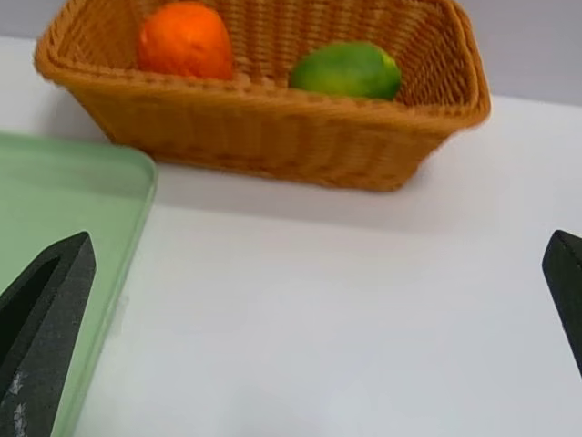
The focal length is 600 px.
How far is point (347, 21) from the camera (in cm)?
49.0
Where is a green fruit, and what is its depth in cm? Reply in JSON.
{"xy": [348, 68], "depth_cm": 41.6}
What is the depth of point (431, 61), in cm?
46.5
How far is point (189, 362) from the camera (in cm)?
33.2
